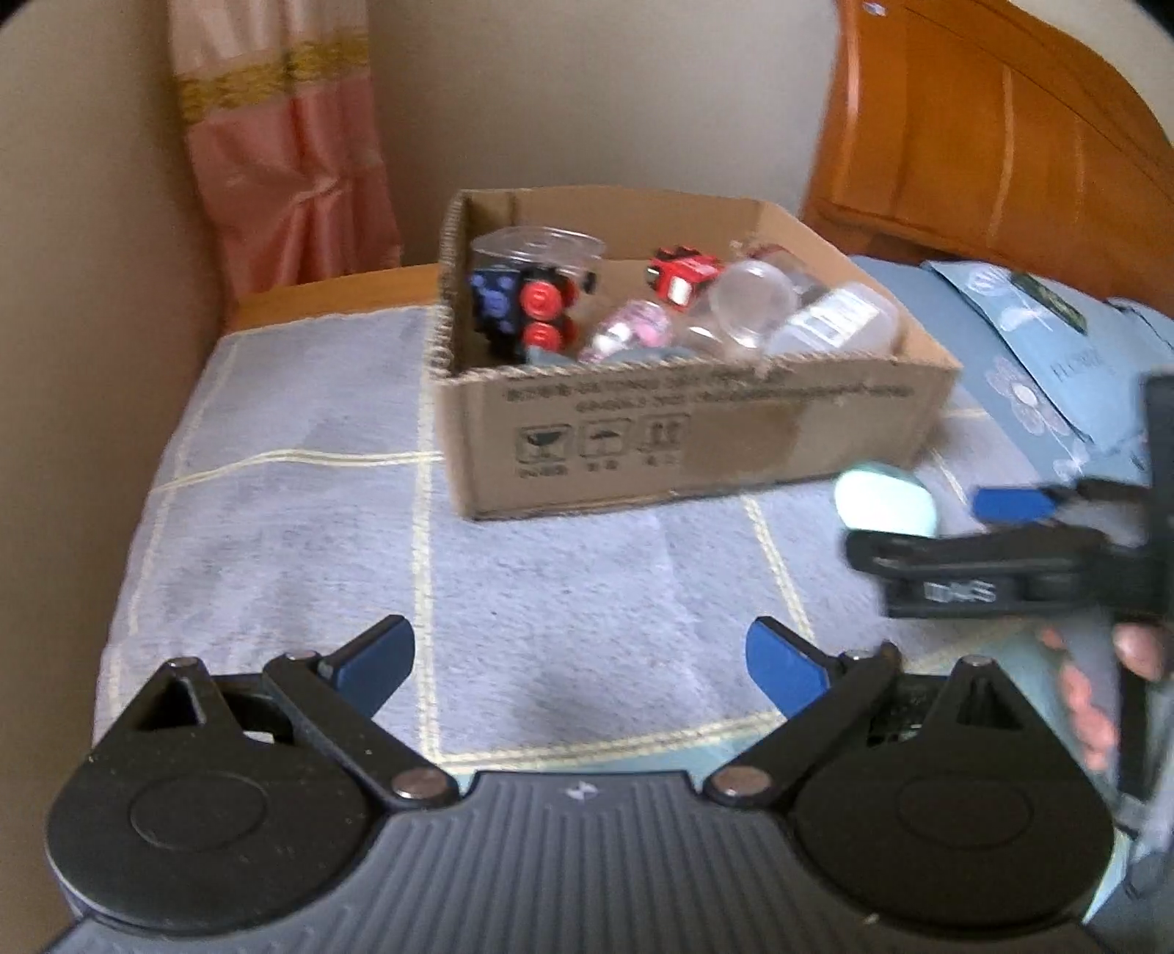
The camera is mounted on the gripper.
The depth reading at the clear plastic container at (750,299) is 29.1 cm.
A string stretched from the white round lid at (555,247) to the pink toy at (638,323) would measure 8.2 cm.
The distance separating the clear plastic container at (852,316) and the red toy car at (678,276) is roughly 13.2 cm.
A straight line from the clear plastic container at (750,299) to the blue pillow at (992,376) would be 52.8 cm long.
